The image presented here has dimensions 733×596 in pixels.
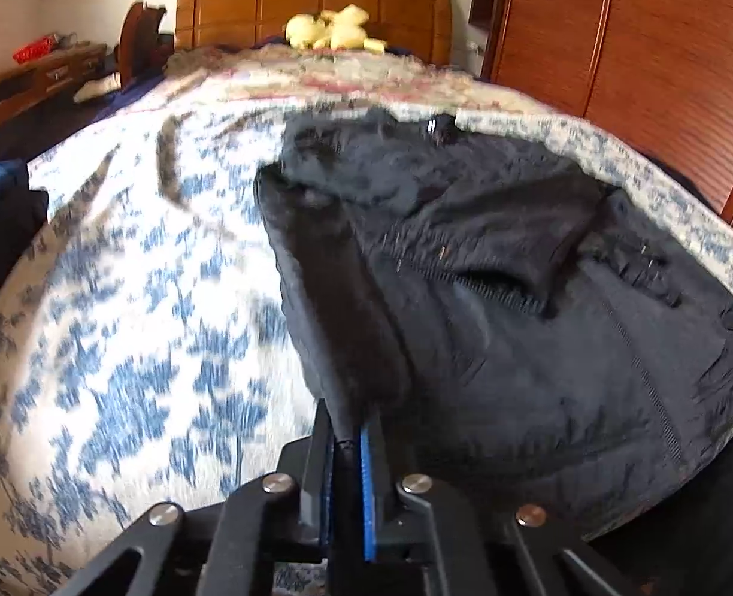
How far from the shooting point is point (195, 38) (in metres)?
1.34

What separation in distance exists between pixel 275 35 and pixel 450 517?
197.3 cm

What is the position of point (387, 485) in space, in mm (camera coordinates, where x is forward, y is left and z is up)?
(77, -5, -43)

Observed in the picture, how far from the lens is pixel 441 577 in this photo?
4.9 cm

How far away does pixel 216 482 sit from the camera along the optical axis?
0.421 feet

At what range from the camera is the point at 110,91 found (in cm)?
104.4

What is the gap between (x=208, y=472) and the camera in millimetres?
130

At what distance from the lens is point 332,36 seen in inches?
55.01

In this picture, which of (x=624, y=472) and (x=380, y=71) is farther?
(x=380, y=71)

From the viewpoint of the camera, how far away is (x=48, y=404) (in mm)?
136

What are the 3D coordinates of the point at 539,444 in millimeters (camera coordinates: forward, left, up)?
(150, -82, -67)

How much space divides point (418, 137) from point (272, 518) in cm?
58.9

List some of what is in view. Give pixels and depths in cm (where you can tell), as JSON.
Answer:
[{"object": "black jacket", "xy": [503, 301], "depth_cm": 22.6}, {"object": "yellow plush toy", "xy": [336, 29], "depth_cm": 140.1}, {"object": "wardrobe", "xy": [653, 67]}, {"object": "blue floral bedspread", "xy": [114, 337], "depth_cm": 17.9}]

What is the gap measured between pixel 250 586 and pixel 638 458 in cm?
21.1

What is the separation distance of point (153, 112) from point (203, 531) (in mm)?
855

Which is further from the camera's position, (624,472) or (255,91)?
(255,91)

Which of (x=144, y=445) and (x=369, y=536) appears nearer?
(x=369, y=536)

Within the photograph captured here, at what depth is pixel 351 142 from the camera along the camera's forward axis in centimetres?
44.8
